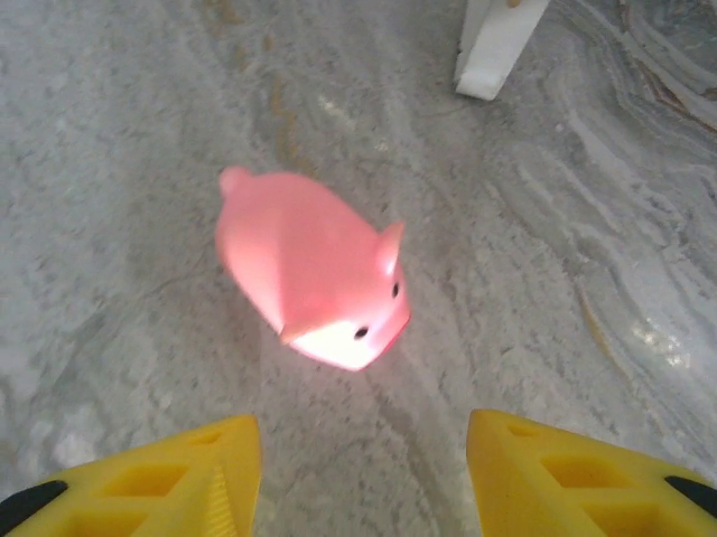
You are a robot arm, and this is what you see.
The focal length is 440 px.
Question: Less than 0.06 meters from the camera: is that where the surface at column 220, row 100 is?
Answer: no

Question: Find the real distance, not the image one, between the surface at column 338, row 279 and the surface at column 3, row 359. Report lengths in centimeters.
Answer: I'd say 8.1 centimeters.

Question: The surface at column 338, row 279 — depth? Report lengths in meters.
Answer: It's roughly 0.082 meters from the lens.

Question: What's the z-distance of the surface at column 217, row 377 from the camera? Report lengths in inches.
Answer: It's roughly 4.0 inches from the lens.

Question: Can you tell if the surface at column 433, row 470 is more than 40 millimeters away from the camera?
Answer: yes

